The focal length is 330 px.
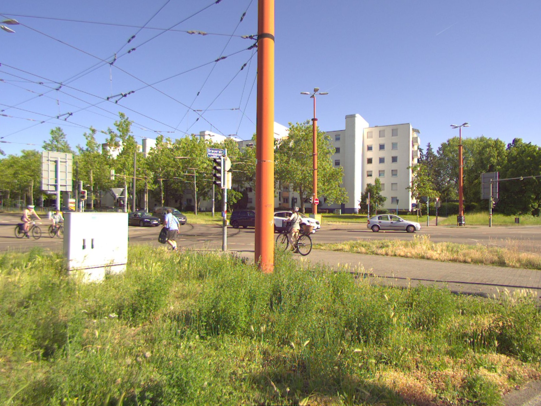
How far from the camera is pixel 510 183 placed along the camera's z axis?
2193 inches

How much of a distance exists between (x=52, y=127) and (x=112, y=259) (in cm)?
6058

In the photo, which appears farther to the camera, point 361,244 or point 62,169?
point 62,169

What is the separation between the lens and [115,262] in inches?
287

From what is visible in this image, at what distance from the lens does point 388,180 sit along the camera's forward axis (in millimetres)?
70189

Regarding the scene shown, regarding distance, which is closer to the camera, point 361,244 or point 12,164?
point 361,244

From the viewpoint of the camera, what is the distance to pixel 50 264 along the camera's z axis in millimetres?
6607

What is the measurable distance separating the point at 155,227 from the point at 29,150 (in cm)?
5151

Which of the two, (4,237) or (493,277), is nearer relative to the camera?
(493,277)

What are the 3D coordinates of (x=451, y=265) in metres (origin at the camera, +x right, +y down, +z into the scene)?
(4.93, 1.61, 8.84)

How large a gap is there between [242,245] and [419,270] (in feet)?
25.9

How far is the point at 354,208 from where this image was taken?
69.8 meters

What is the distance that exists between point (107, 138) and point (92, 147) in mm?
9134

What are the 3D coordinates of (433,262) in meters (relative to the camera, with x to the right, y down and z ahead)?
(4.73, 1.66, 9.45)

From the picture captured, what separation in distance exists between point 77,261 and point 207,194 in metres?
70.1

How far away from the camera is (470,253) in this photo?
10.3 m

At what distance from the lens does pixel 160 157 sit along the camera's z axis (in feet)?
194

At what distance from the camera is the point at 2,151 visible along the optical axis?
64043 millimetres

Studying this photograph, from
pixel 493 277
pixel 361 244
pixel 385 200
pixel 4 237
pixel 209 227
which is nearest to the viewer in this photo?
pixel 493 277

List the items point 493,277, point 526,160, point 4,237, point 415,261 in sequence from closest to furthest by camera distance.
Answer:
point 493,277
point 415,261
point 4,237
point 526,160

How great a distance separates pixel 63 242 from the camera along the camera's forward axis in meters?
6.67

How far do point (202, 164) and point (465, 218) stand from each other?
4302 centimetres

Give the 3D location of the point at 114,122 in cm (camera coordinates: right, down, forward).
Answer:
(-2076, -1025, 4538)
